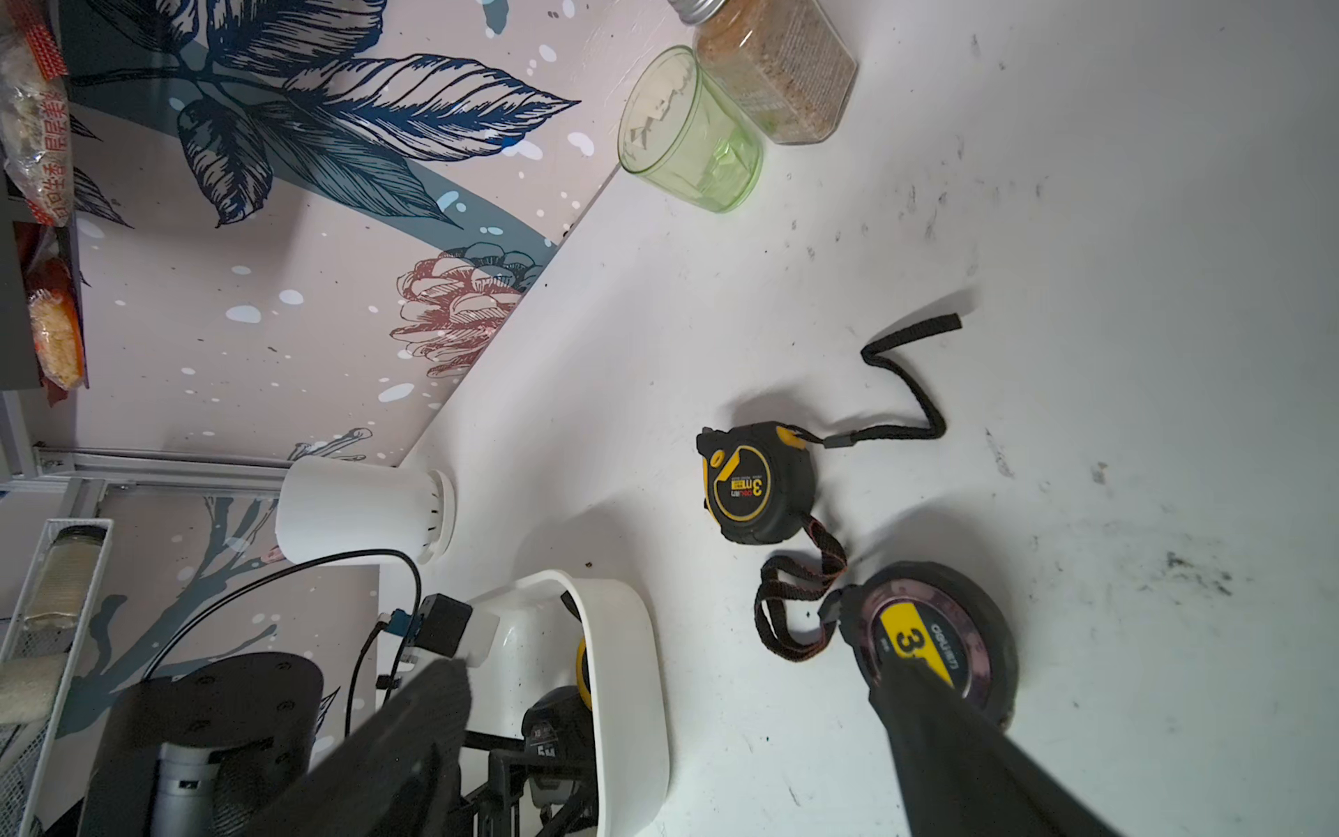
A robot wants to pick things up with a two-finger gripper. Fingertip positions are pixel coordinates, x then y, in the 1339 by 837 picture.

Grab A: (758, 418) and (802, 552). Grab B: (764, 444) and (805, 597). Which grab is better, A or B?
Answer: A

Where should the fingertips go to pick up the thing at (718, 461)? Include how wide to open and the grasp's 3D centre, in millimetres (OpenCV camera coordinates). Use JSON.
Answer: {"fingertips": [[861, 472], [866, 406]], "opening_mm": 32, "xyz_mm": [100, 12, 245]}

